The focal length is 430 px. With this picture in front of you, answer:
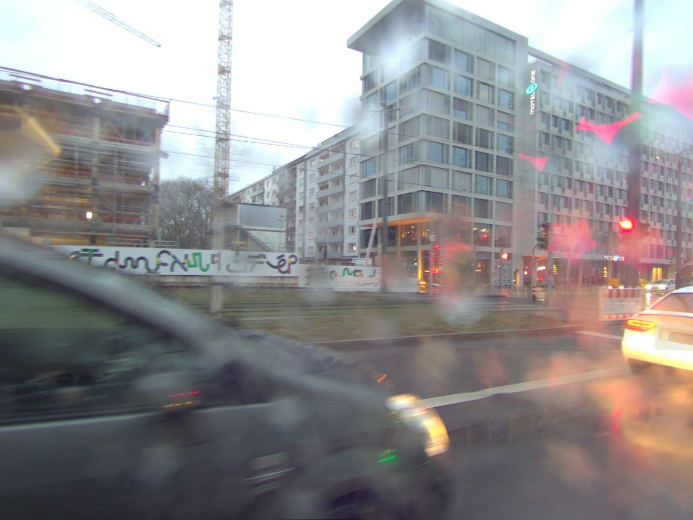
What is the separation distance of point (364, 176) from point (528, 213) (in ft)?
79.1

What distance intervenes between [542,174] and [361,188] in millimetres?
26780

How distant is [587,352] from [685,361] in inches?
40.7

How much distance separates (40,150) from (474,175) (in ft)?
168

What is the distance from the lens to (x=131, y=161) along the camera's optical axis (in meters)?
45.3

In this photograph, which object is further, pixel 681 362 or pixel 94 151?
pixel 94 151

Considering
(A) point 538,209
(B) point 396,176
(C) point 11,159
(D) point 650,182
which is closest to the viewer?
(C) point 11,159

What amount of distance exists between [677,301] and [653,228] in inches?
3637

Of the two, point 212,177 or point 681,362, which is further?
point 212,177

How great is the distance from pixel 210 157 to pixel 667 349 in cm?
881

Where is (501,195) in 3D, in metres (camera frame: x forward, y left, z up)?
(61.34, -21.81, 8.78)

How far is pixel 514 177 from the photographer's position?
63.0 m

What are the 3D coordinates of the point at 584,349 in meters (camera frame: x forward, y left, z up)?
(5.87, -3.19, -1.16)

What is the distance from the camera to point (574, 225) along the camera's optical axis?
67892 millimetres

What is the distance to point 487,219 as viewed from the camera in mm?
60641

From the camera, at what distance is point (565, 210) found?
66.0 m

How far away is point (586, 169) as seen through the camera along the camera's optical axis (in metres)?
69.8

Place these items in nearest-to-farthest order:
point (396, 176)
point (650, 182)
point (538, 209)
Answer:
1. point (396, 176)
2. point (538, 209)
3. point (650, 182)

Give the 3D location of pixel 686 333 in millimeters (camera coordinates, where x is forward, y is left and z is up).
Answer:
(5176, -3972, -831)

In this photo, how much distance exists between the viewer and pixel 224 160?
9534mm

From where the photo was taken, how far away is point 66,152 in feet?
139

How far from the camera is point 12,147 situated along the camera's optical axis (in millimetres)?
34013
